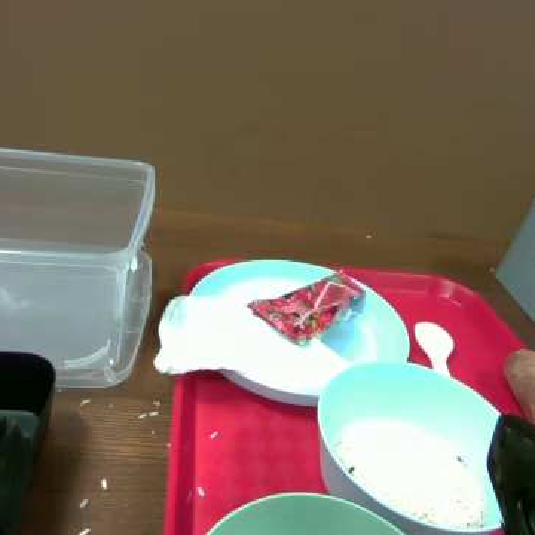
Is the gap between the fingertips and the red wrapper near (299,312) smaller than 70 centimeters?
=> Yes.
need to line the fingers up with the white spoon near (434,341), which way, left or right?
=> Right.
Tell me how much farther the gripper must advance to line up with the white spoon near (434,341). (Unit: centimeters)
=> 28.2 centimeters.
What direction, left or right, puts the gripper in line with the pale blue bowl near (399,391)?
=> Right.
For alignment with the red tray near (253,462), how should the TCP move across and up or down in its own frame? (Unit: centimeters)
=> 0.4 centimeters to the left; 16.4 centimeters down.
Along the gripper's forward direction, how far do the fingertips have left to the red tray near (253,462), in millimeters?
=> 142 millimeters.
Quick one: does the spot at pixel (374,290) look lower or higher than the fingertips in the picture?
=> Higher.
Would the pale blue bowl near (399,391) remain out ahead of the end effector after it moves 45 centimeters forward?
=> No.
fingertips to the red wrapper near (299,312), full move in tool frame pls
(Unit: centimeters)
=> 3.1 centimeters to the right; 12.6 centimeters down; 25.7 centimeters forward.
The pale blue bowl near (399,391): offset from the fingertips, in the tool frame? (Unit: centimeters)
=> 9.4 centimeters to the right; 14.5 centimeters down; 18.5 centimeters forward.
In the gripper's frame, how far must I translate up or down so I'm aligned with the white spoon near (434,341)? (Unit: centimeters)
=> 17.0 centimeters down.
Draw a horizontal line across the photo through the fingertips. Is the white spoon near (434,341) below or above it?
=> Above.
